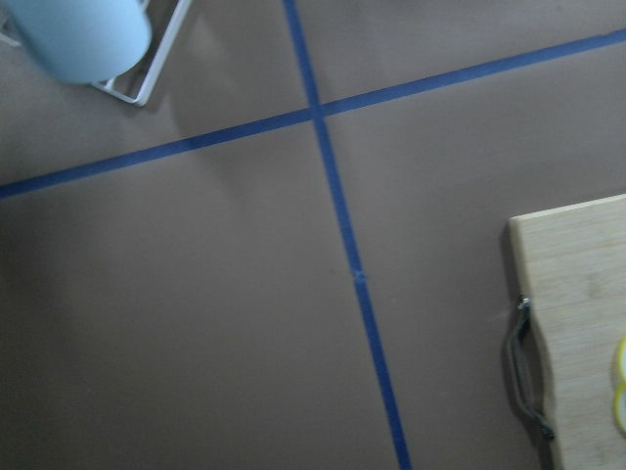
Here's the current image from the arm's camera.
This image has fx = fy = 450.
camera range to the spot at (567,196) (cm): 36
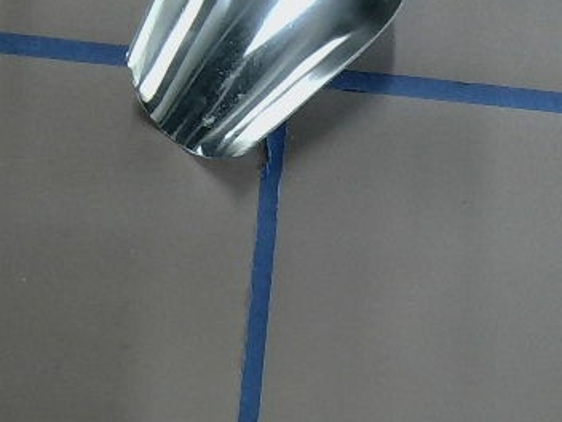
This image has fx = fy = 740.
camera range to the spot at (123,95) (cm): 36
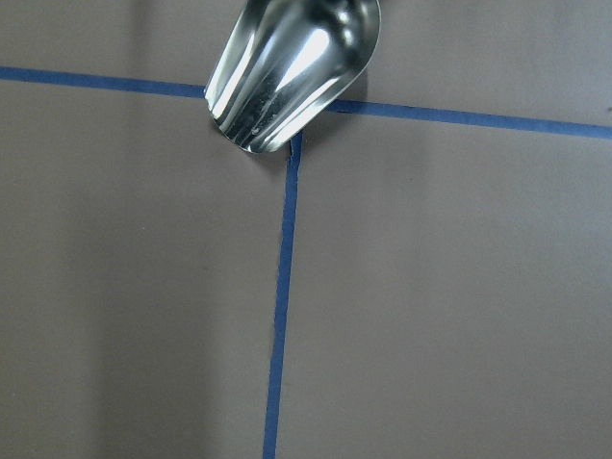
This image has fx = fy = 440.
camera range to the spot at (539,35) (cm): 37
